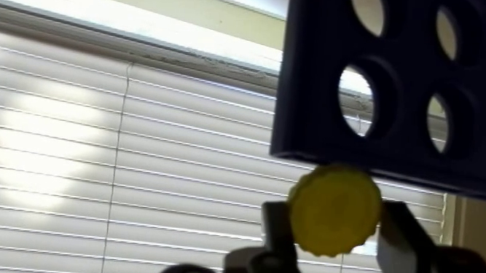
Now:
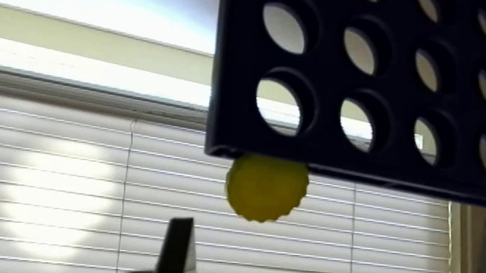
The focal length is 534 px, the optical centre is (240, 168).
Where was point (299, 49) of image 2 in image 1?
[378, 28]
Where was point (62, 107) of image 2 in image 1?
[53, 45]
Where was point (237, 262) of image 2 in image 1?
[232, 219]
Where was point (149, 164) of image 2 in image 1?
[146, 113]
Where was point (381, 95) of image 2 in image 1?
[470, 91]
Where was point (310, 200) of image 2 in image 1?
hidden
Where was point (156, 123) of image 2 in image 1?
[154, 69]
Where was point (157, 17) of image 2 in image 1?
out of view
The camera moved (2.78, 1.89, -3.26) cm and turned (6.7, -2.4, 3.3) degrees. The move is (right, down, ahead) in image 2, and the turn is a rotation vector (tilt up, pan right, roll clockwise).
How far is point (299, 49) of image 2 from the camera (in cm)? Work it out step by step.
Match in image 1: (378, 28)
Lens distortion: small
Corrected for the turn = (378, 28) rotated by (-6.7, 2.4, -3.3) degrees = (392, 84)
Parallax in x = 392 - 299 = 93 px
Pixels from centre = 392 - 240 = 152 px
Depth = (focal length · move right - pixels from centre · move ahead) / parallax = (534 · 2.78 - 152 · (-3.26)) / 93 = (1484.52 - (-495.52)) / 93 = 1980.04 / 93 = 21.3 cm
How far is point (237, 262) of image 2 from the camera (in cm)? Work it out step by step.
Match in image 1: (232, 219)
Lens distortion: small
Corrected for the turn = (232, 219) rotated by (-6.7, 2.4, -3.3) degrees = (259, 283)
Parallax in x = 259 - 237 = 22 px
Pixels from centre = 259 - 240 = 19 px
Depth = (focal length · move right - pixels from centre · move ahead) / parallax = (534 · 2.78 - 19 · (-3.26)) / 22 = (1484.52 - (-61.94)) / 22 = 1546.46 / 22 = 70.3 cm
